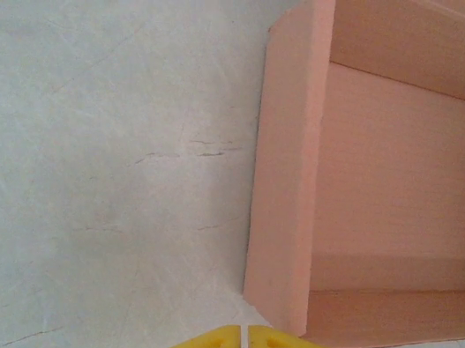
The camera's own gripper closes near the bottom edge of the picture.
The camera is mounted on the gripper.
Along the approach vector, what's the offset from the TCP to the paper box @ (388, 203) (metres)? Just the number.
0.079
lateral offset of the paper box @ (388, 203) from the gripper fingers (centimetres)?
6.8 right
